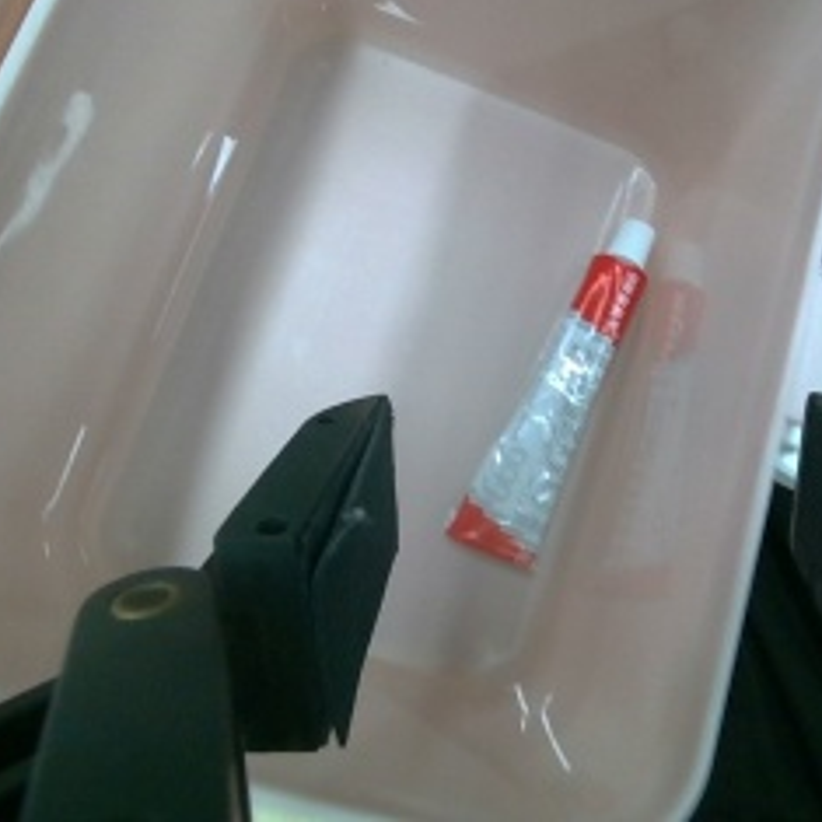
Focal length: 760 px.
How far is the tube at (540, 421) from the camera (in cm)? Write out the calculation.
Physical size ≈ 12.1 cm
Endpoints: (488, 551), (616, 233)
Apparent size = √((616 - 488)² + (551 - 233)²) = 343 px
Depth = focal length × physical size / apparent size = 760 × 12.1 / 343 = 26.8 cm
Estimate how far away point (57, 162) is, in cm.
16.6
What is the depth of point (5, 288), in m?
0.162
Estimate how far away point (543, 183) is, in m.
0.286
